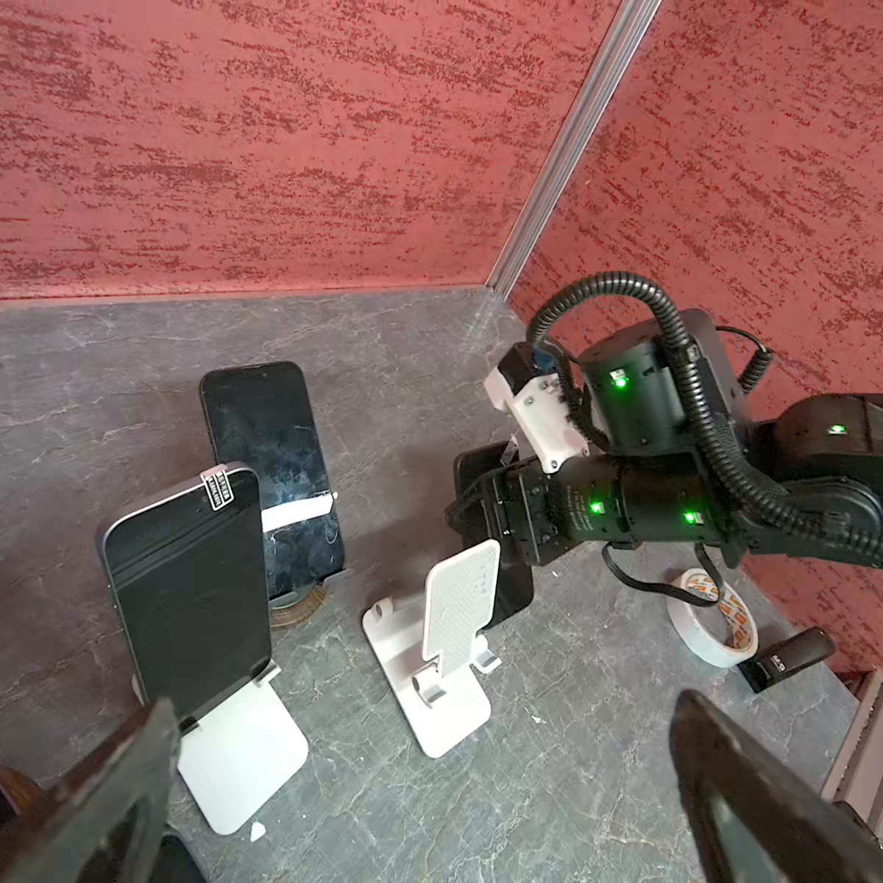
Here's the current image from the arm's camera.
[INFO] the phone @ 182,550 observed depth: 23 centimetres.
[INFO] the phone @ 182,550 left-right relation to gripper: Left.
[INFO] TCP advance needed to reach the white plastic stand @ 408,636: 23 centimetres.
